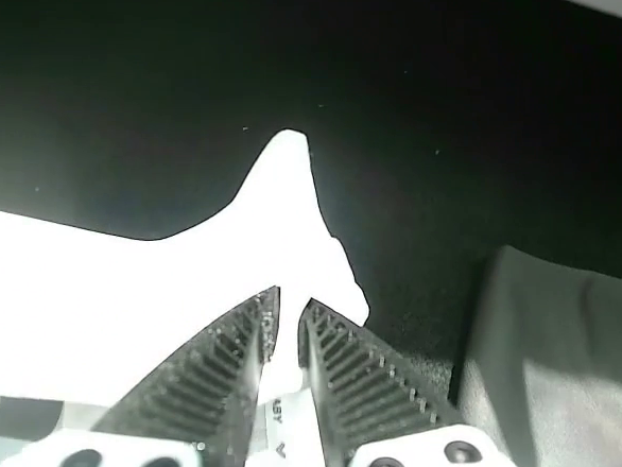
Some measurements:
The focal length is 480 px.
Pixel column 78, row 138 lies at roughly 8.2 in from the camera.
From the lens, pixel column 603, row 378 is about 7.9 in away.
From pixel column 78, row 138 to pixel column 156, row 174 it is 1.4 in.
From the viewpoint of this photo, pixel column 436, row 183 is 8.7 in away.
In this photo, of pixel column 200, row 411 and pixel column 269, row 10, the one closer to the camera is pixel column 200, row 411.
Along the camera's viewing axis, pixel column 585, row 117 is 9.3 in out.
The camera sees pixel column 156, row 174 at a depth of 8.3 in.
